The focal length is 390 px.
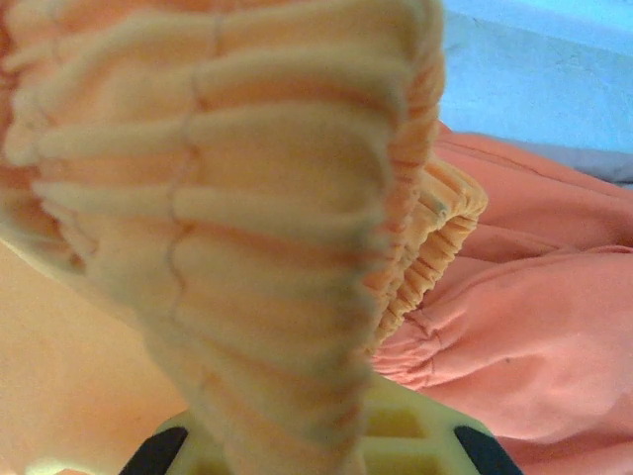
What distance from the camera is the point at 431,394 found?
0.679ft

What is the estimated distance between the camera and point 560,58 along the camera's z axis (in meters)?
0.28

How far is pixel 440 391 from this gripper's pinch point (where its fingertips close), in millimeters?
140

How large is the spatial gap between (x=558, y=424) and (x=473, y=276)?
115 millimetres

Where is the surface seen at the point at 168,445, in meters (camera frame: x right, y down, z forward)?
(-0.022, 0.031, 0.058)

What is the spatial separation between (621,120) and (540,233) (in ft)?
0.48

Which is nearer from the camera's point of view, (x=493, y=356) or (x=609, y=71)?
(x=493, y=356)

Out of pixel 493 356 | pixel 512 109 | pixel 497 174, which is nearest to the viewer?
pixel 493 356

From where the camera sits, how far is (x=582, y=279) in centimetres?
19.6

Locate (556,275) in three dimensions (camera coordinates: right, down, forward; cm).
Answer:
(12.4, 1.9, 19.6)

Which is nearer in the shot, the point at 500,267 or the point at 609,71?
the point at 500,267

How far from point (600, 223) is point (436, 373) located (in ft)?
0.53

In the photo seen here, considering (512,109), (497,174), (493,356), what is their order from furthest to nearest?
(512,109) > (497,174) > (493,356)

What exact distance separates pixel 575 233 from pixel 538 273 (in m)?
0.08

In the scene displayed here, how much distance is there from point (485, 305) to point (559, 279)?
4.1cm

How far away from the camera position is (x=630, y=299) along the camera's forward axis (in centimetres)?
19.9

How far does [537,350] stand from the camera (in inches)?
7.87

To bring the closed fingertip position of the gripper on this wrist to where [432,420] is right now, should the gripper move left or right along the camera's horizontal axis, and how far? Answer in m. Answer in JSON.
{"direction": "right", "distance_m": 0.019}

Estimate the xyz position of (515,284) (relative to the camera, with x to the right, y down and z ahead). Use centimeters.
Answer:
(10.3, 2.3, 19.5)

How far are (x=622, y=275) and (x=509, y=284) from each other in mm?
61

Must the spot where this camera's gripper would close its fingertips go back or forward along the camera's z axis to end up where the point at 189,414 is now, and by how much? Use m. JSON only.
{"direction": "back", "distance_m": 0.025}

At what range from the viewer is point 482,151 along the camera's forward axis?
0.809 ft

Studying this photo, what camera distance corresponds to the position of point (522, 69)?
279mm

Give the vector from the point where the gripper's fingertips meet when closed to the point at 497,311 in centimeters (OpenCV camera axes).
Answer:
(9.1, 0.1, 10.1)

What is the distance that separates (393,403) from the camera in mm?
71

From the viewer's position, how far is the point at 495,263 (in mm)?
226

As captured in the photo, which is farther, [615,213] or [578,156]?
[578,156]
